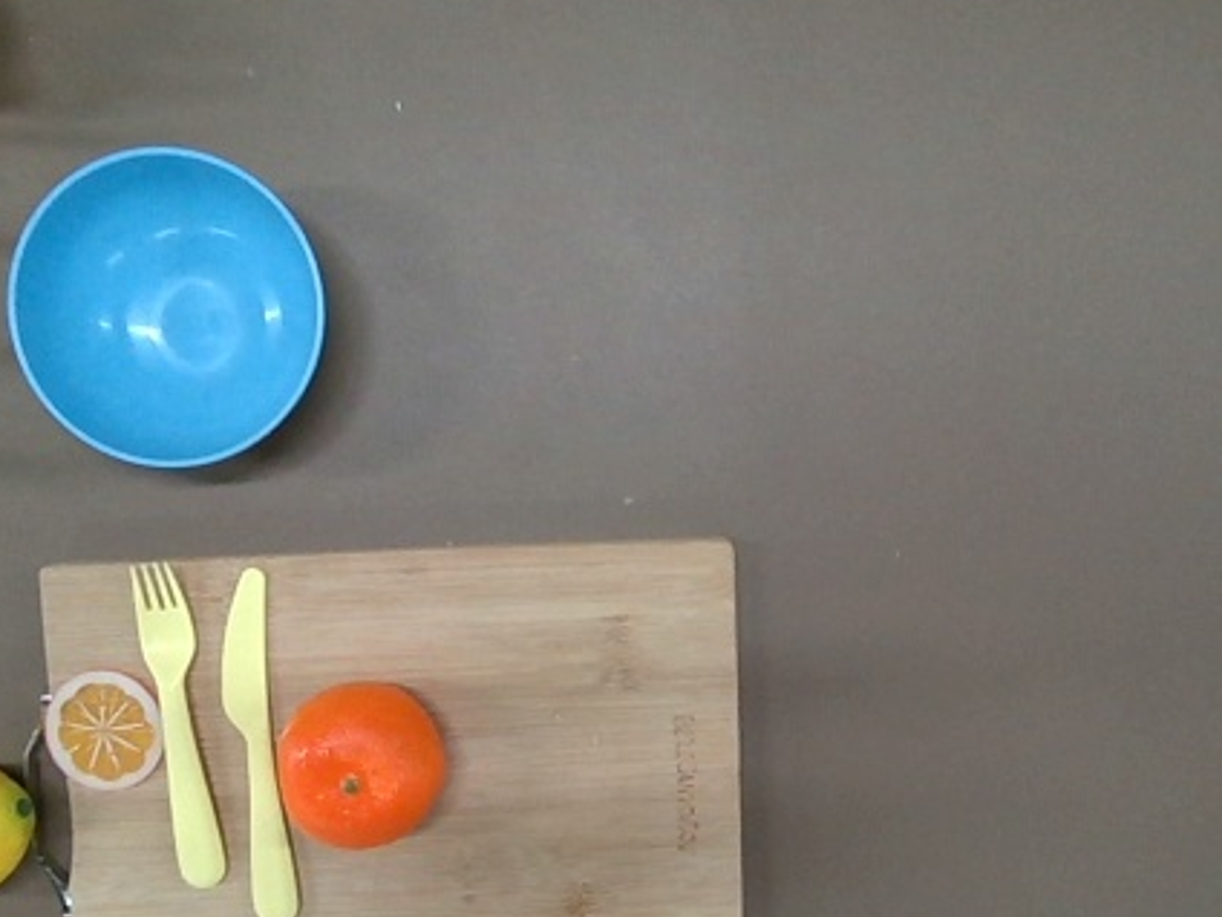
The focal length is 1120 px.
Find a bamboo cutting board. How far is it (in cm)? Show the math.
Pixel: (566, 889)
Endpoints: (71, 800), (737, 778)
Size in pixels = √((737 - 71)² + (800 - 778)²) = 666 px
Real size ≈ 32.3 cm
Distance = focal length · real size / size in pixels = 1120 · 32.3 / 666 = 54.3 cm
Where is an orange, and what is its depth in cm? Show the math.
Pixel: (361, 756)
Endpoints: (278, 764), (445, 764)
Size in pixels = 445 - 278 = 167 px
Real size ≈ 7.3 cm
Distance = focal length · real size / size in pixels = 1120 · 7.3 / 167 = 49.0 cm
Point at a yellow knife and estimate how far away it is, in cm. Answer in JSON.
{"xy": [246, 630], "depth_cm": 53.0}
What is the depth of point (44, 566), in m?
0.532
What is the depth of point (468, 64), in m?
0.520
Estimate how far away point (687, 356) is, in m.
0.537
